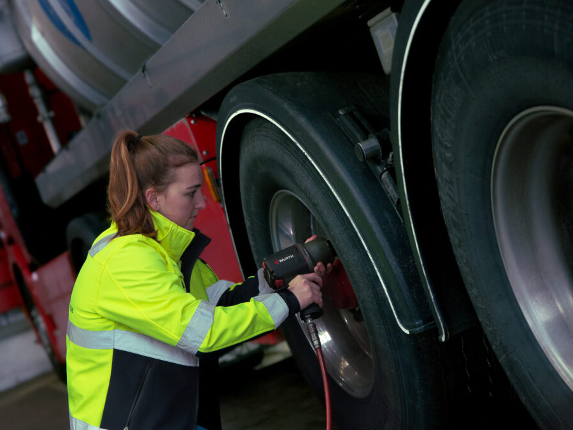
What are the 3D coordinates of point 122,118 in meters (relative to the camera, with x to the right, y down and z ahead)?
(-0.67, -0.40, 2.56)

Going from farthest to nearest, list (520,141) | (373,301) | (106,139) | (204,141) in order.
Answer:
1. (106,139)
2. (204,141)
3. (373,301)
4. (520,141)

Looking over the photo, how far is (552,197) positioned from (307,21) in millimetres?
684

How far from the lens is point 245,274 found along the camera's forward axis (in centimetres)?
220

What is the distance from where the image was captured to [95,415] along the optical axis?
160cm

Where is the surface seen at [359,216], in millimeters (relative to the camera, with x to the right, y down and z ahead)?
(166, 3, 1417)

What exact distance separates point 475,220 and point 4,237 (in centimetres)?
480

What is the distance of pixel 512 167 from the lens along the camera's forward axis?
3.56ft

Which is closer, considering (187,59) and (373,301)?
(373,301)

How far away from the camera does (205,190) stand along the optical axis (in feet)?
7.41

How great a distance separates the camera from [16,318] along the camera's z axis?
6445 millimetres

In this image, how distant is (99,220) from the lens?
345 centimetres

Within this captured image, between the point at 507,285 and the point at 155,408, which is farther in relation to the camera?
the point at 155,408

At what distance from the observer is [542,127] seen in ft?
3.34

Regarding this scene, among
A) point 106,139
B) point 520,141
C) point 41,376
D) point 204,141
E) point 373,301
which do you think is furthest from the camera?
point 41,376

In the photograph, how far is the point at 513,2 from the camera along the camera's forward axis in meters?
0.91

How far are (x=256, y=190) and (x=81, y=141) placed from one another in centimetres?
147

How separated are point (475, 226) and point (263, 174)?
852 mm

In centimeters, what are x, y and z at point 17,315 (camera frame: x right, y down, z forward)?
(-276, 103, 646)

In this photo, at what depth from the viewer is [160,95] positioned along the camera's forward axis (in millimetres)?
2185

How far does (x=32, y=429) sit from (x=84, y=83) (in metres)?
2.30

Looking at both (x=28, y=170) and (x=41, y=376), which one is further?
(x=41, y=376)

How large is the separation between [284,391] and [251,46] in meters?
1.96
